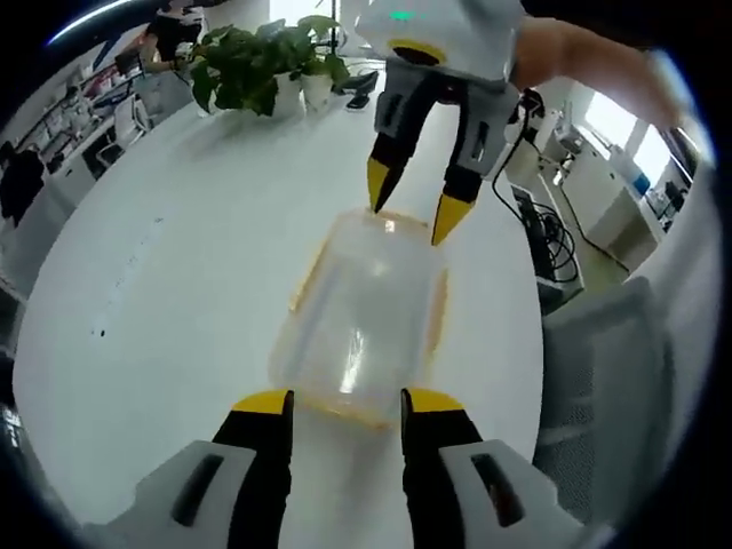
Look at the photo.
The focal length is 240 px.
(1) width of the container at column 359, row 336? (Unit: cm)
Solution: 15.5 cm
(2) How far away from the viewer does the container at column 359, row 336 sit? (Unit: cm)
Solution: 23.3 cm
